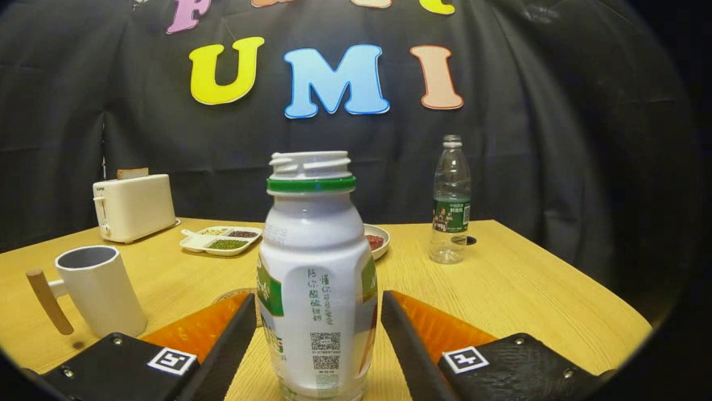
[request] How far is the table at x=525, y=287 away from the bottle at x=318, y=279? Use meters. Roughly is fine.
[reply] 0.31 m.
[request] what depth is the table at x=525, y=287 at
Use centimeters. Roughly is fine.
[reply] 28 cm.
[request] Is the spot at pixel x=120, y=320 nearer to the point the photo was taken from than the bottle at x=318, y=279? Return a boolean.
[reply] False
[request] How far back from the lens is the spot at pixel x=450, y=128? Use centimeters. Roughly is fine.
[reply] 82 cm.
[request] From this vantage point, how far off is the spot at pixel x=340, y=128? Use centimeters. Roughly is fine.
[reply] 81 cm.
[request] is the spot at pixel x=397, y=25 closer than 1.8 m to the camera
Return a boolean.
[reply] True
